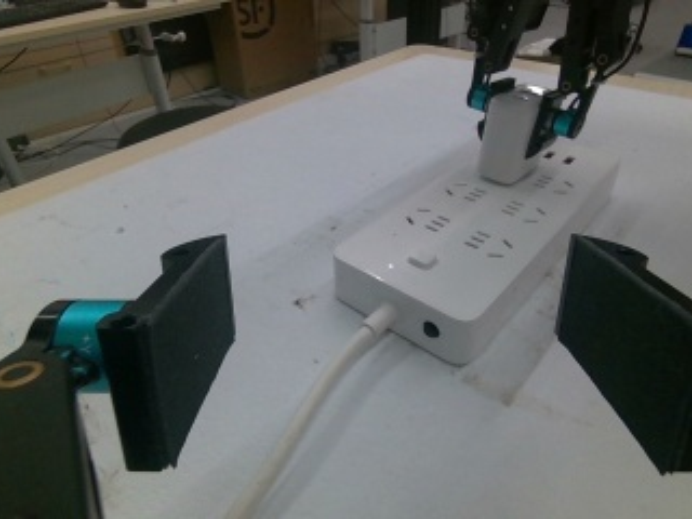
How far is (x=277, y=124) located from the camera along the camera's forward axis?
480mm

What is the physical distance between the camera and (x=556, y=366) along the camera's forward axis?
0.220 meters

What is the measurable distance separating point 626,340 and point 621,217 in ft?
0.905

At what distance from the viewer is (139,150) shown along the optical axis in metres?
0.473

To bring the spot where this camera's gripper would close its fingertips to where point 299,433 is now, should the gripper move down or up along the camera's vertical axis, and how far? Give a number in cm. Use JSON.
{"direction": "down", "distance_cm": 6.3}

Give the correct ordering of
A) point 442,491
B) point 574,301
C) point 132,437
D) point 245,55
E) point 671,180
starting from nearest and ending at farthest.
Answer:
1. point 132,437
2. point 574,301
3. point 442,491
4. point 671,180
5. point 245,55

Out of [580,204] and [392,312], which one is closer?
[392,312]

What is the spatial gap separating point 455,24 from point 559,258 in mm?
2699

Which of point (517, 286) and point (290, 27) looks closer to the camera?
point (517, 286)

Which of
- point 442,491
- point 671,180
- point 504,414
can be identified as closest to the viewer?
point 442,491

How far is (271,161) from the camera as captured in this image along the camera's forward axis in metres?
0.411

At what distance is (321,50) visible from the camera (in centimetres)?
289.3

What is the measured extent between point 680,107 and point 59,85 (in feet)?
5.907

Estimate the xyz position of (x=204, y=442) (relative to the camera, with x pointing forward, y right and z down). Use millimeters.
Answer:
(198, -60, 77)

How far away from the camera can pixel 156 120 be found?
114.2cm

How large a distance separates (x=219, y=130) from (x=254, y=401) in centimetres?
33.7

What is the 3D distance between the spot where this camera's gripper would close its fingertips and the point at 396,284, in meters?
0.114

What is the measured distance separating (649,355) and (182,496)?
0.558 ft

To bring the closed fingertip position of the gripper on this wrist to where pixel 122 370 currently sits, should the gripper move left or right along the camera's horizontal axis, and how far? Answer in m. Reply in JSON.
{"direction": "left", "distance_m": 0.045}

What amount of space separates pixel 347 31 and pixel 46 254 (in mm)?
3007

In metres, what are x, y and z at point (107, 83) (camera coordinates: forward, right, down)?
(1.716, -0.870, -0.643)

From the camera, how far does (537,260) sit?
0.245 m

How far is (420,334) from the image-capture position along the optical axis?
8.93 inches

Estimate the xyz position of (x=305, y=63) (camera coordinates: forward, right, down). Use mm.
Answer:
(2768, -235, -1155)

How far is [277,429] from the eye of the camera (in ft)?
0.660

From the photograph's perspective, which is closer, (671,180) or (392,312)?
(392,312)

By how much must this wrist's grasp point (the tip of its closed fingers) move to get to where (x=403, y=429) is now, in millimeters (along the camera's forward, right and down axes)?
(85, 13, 65)
